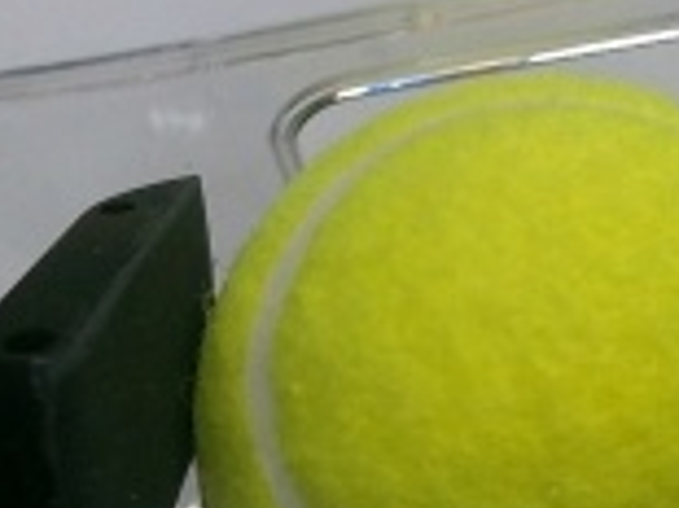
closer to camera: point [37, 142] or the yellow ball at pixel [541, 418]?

the yellow ball at pixel [541, 418]

